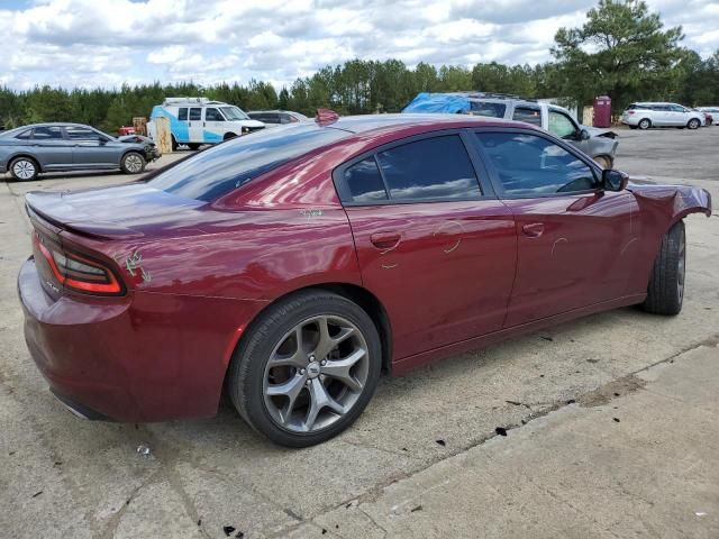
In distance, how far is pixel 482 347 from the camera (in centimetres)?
352

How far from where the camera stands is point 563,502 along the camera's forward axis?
2496mm

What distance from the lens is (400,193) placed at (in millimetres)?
3111

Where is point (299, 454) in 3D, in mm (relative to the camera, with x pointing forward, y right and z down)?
(2873, -275, 845)

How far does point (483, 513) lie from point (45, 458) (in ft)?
6.36

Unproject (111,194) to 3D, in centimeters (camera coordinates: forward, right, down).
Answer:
(329, -129, -39)

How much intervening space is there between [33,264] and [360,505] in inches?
82.4

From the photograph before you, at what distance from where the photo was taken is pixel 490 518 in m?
2.41

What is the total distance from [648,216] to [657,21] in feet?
167

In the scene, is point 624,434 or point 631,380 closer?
point 624,434

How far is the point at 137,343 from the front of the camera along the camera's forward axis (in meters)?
2.42

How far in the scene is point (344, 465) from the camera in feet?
9.09

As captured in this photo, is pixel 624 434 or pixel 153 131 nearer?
pixel 624 434

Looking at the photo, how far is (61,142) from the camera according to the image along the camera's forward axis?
15.6 meters

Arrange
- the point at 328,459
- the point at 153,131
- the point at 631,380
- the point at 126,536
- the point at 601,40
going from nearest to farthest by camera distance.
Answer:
the point at 126,536 < the point at 328,459 < the point at 631,380 < the point at 153,131 < the point at 601,40

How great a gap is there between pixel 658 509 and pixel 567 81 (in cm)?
5276

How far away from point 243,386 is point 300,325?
0.35 m

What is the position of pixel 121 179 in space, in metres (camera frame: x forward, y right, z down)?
(15.65, -5.92, -2.25)

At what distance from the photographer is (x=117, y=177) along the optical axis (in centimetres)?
1603

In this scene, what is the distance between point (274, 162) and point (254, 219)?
0.47 meters

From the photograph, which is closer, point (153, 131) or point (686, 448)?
point (686, 448)

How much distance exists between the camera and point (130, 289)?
7.80 ft

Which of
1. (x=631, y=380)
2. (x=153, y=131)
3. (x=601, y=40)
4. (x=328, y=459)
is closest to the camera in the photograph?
(x=328, y=459)
